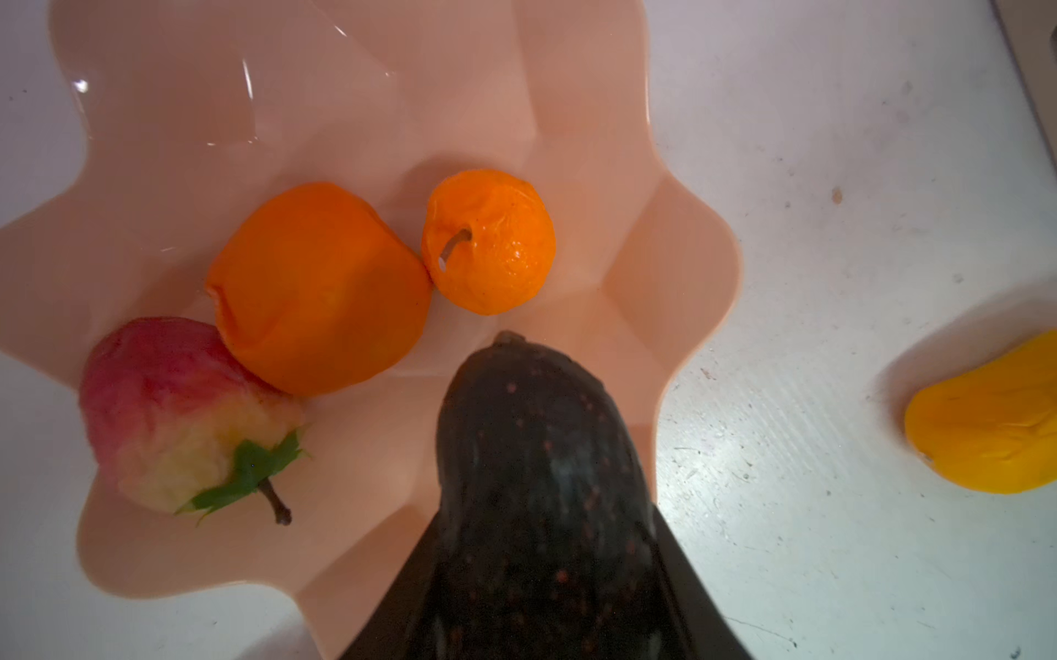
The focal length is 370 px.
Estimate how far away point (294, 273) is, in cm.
12.0
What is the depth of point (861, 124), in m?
0.19
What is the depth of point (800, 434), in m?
0.20
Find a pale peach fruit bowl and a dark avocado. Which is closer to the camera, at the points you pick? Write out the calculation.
Pale peach fruit bowl: pixel (240, 99), depth ≈ 15.1 cm
Dark avocado: pixel (545, 521), depth ≈ 6.0 cm
Compare the depths: 6.0 < 15.1
Closer: dark avocado
